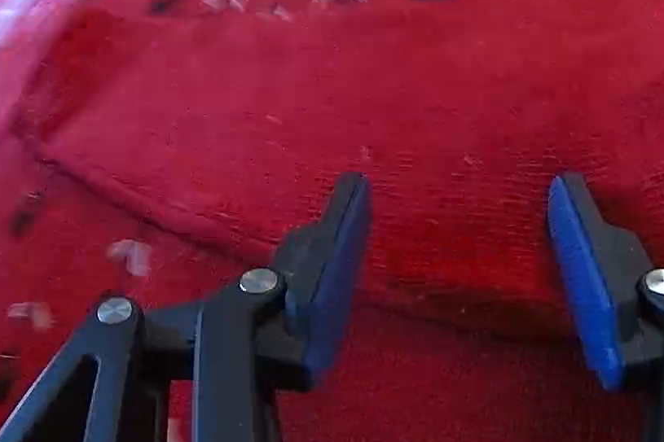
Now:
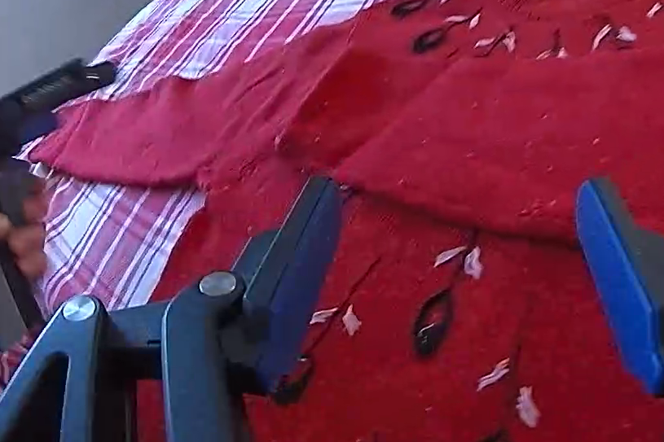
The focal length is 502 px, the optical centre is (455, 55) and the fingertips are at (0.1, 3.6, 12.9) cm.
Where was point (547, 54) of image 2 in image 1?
[264, 12]
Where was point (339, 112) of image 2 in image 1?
[58, 83]
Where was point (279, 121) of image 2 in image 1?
[22, 95]
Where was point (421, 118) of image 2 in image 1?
[127, 87]
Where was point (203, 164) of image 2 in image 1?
out of view
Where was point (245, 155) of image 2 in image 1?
out of view
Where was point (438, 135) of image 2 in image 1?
[136, 106]
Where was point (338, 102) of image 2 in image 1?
[59, 72]
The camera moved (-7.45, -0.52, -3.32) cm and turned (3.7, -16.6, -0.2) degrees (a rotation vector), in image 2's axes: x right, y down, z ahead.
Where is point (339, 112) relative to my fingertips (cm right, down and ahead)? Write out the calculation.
Same point in image 1: (58, 83)
Lens distortion: too large to triangulate
Estimated depth ≈ 29.5 cm
Right of the camera ≈ -7.0 cm
Down from the camera ≈ 3.4 cm
From the fingertips = (right, down, depth) - fingertips = (-7.0, 3.4, 29.5) - (0.1, 3.6, 12.9) = (-7.1, -0.2, 16.6) cm
Would the fingertips close on that exact spot? no
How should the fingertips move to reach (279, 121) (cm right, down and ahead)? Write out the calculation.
Same point in image 1: (22, 95)
Lens distortion: too large to triangulate
Estimated depth ≈ 31.7 cm
Right of the camera ≈ -11.7 cm
Down from the camera ≈ 4.4 cm
From the fingertips = (right, down, depth) - fingertips = (-11.7, 4.4, 31.7) - (0.1, 3.6, 12.9) = (-11.8, 0.8, 18.8) cm
Would the fingertips close on that exact spot? no
